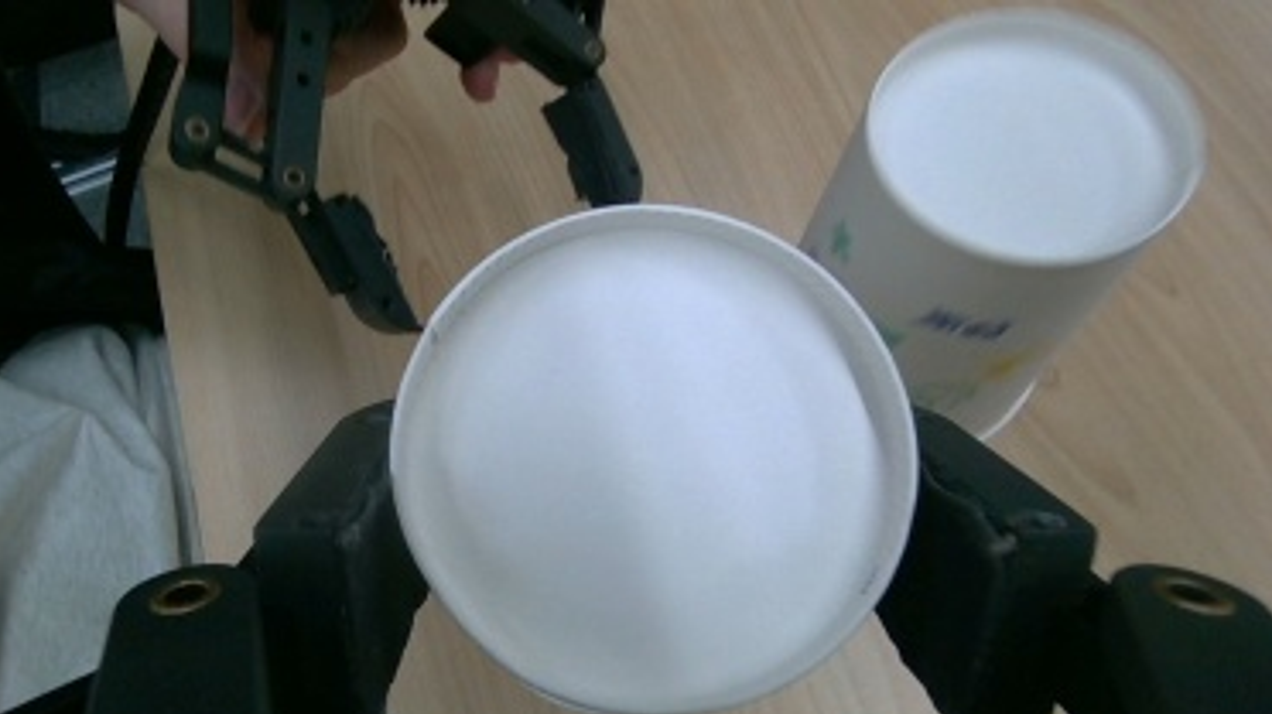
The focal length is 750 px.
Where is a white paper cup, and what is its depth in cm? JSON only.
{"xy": [1024, 162], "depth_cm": 13.5}
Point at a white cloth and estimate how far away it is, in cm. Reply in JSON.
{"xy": [22, 493], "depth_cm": 29.2}
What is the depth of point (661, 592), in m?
0.077
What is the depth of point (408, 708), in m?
0.282
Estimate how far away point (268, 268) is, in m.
0.358
